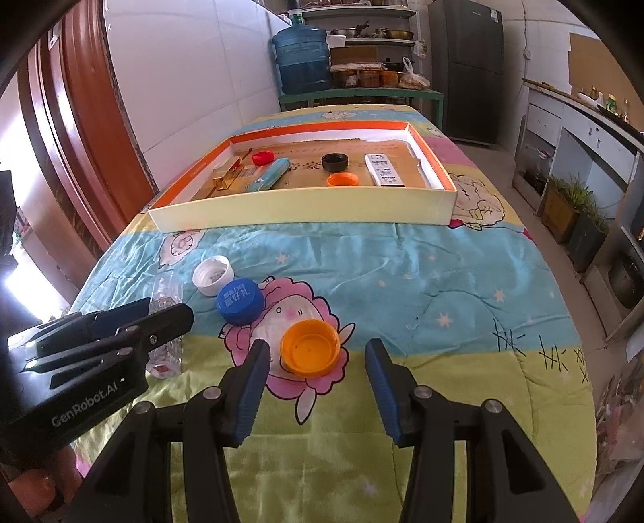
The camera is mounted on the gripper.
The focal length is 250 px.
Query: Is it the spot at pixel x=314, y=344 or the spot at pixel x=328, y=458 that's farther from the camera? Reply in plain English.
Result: the spot at pixel x=314, y=344
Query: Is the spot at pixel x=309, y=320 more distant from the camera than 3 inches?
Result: yes
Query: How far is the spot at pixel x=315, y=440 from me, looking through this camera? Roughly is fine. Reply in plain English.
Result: Approximately 4 inches.
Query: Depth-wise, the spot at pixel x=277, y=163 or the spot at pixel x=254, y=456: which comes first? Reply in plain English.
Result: The spot at pixel x=254, y=456 is nearer the lens.
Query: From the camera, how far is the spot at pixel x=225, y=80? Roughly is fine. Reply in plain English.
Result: Its depth is about 19 inches.
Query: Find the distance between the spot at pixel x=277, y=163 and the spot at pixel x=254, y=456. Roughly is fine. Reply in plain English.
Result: I get 11 inches.
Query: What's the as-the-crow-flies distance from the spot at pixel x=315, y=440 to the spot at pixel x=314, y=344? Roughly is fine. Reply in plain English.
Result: Somewhere around 2 inches.
